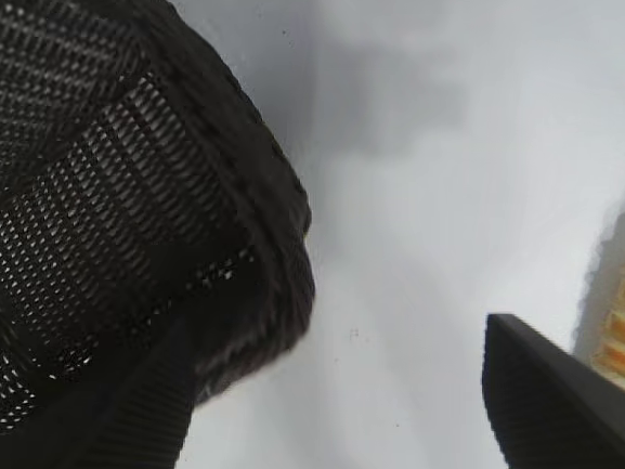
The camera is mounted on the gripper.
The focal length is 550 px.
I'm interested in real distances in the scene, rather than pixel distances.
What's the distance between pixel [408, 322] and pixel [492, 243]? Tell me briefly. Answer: ~6.3 centimetres
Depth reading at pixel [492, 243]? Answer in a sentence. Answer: I'd estimate 29.0 centimetres.
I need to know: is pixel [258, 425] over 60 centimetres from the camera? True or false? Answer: false
